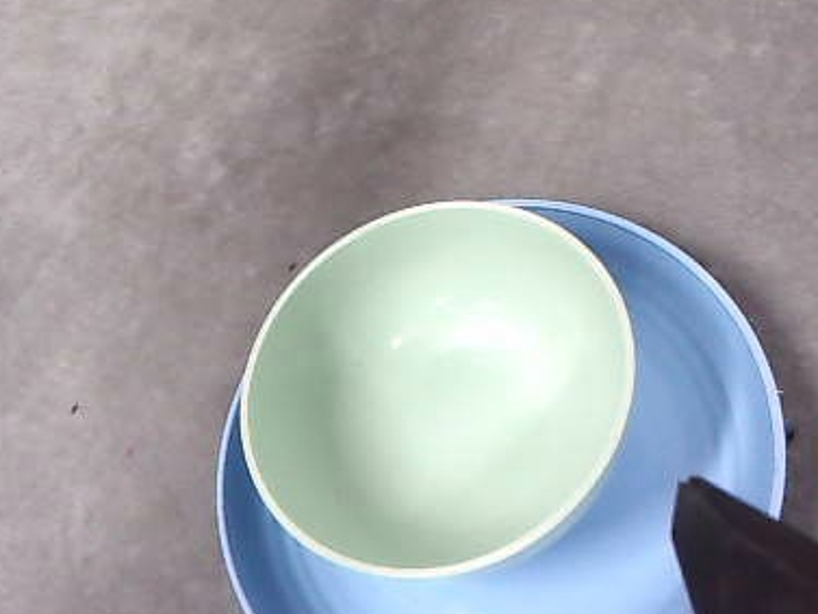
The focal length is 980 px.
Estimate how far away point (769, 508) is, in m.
0.292
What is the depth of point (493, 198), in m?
0.418
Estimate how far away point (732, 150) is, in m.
0.382
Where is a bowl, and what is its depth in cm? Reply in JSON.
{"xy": [439, 382], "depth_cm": 37.9}
